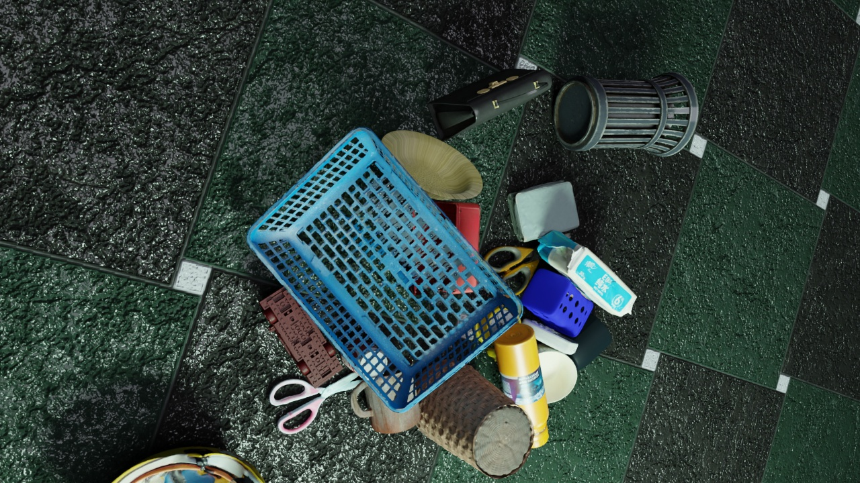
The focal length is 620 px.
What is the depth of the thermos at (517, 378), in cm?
112.7
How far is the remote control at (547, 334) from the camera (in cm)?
118.7
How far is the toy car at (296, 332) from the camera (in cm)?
98.8
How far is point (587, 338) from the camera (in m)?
1.20
